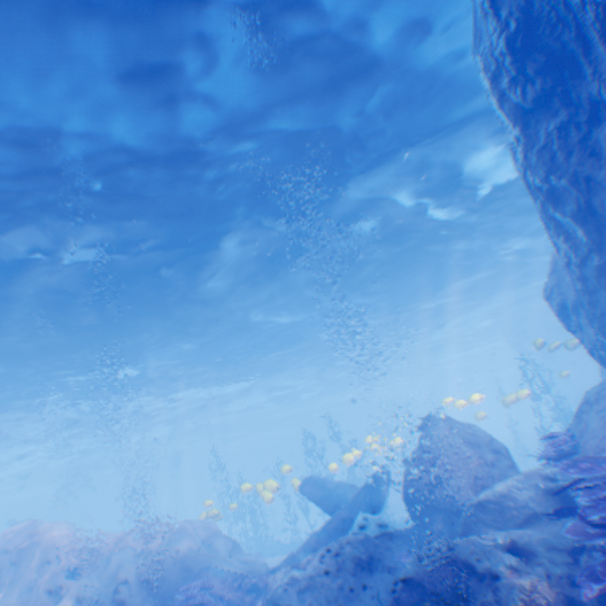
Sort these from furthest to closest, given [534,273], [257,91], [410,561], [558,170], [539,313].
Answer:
[539,313] → [534,273] → [257,91] → [558,170] → [410,561]

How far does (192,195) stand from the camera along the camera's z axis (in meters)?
14.9

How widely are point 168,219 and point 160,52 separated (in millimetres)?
6030

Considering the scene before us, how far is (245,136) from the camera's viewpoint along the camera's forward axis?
43.9 feet

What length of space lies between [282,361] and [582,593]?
31.3 metres

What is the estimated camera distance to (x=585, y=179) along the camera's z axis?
10.2 metres

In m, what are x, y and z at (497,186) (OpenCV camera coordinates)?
(7.01, -4.21, 21.10)

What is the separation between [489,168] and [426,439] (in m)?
10.3

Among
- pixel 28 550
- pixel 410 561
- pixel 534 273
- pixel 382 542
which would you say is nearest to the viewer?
pixel 410 561

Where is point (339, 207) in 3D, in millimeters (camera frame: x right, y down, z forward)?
(1089, -3197, 18503)

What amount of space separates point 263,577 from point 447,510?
573 cm

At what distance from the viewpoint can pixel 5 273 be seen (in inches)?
598

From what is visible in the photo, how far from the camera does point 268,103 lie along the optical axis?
1264 cm

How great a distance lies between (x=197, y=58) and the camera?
35.1ft

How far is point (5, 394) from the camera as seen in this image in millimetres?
25555

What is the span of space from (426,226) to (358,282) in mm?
5006

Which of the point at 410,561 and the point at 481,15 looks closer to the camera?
the point at 410,561

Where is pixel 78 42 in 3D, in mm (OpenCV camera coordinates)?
(-4149, -4717, 9377)

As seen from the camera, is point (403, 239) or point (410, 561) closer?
point (410, 561)

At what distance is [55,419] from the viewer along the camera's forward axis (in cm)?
3374

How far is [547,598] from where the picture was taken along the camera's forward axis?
24.2ft

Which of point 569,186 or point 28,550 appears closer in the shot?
point 569,186

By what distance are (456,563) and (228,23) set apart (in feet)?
34.1
